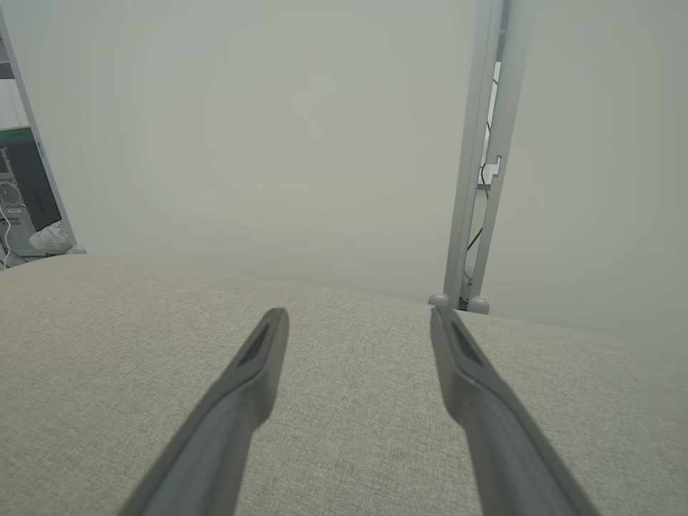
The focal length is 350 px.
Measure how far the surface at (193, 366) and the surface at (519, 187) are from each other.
54 centimetres.
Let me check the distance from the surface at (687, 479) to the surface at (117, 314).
48 centimetres.
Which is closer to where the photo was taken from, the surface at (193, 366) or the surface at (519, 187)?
The surface at (193, 366).
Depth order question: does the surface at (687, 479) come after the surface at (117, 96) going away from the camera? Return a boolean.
False
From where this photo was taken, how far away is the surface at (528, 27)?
50 centimetres.
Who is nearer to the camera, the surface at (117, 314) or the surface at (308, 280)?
The surface at (117, 314).
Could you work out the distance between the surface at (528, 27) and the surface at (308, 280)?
56 centimetres.
